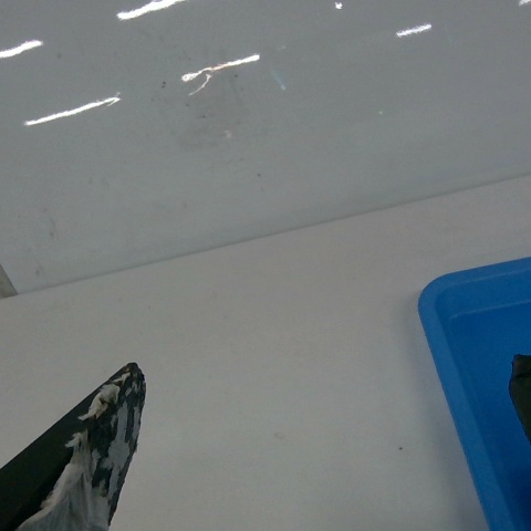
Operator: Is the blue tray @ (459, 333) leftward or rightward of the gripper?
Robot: right
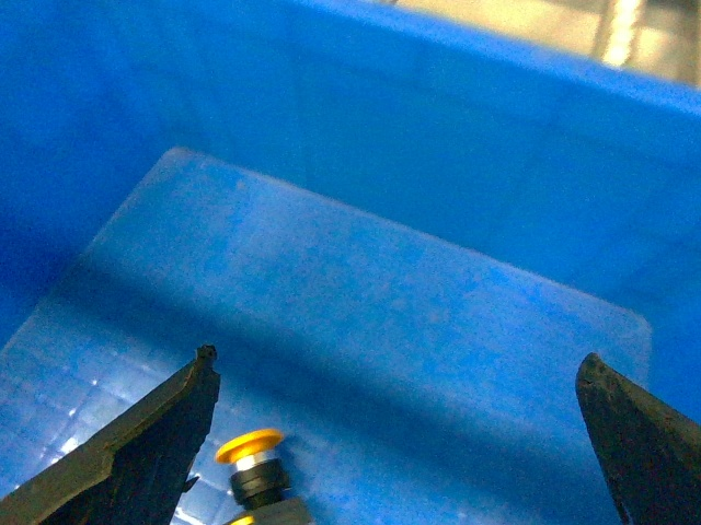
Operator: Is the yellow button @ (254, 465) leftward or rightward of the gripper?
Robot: left
